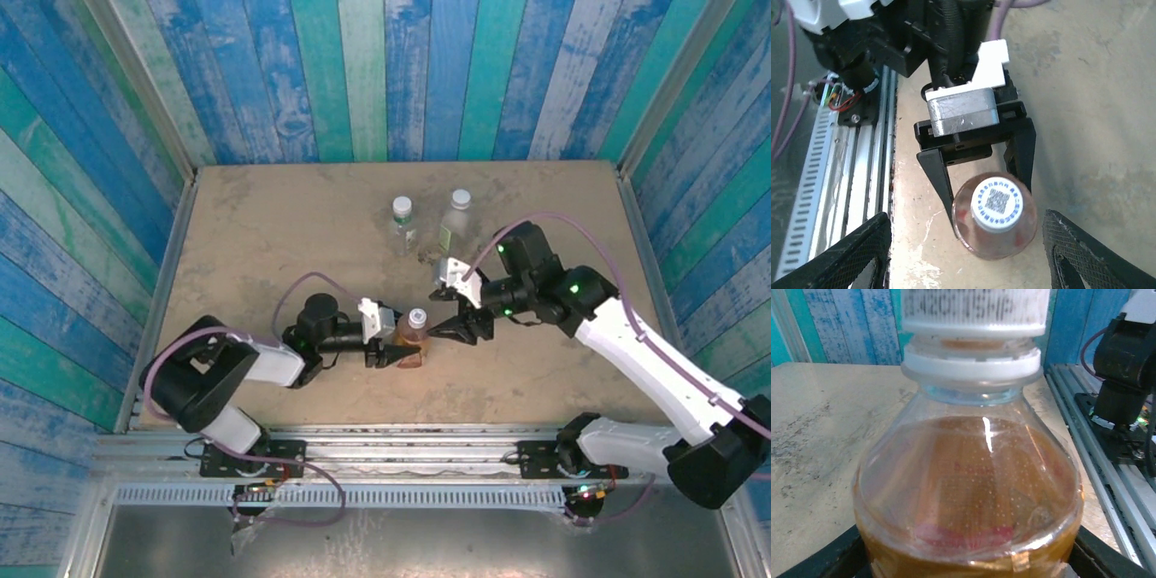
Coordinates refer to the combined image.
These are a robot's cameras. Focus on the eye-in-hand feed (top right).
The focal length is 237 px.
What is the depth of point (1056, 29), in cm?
51.1
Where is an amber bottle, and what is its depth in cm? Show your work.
Pixel: (978, 240)
Opposite edges: (953, 226), (1035, 204)
Size in pixels = √((1035 − 953)² + (226 − 204)²) = 85 px
Real size ≈ 6.3 cm
Distance = focal length × real size ÷ size in pixels = 237 × 6.3 ÷ 85 = 17.6 cm
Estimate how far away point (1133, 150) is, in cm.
36.5
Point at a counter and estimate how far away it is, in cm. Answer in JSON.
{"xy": [1084, 90], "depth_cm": 42.7}
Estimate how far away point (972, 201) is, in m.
0.14
